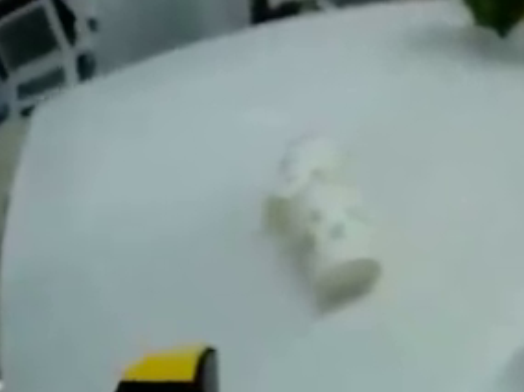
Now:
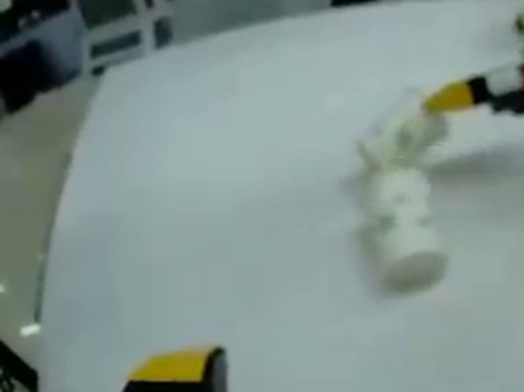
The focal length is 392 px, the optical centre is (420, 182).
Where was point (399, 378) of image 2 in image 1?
[352, 387]
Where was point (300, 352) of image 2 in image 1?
[249, 374]
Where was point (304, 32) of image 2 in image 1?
[224, 52]
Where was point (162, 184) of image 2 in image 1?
[96, 219]
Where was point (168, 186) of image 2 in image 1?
[101, 221]
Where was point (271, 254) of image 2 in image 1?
[208, 278]
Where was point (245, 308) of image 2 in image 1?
[189, 335]
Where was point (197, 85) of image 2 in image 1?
[123, 115]
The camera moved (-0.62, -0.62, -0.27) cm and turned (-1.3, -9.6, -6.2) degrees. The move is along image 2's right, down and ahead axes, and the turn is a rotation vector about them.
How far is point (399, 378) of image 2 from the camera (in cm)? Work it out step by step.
Match in image 1: (352, 387)
Lens distortion: too large to triangulate
Depth by eye ≈ 26.4 cm
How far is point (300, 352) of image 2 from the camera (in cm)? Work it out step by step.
Match in image 1: (249, 374)
Lens distortion: too large to triangulate
Depth by eye ≈ 27.4 cm
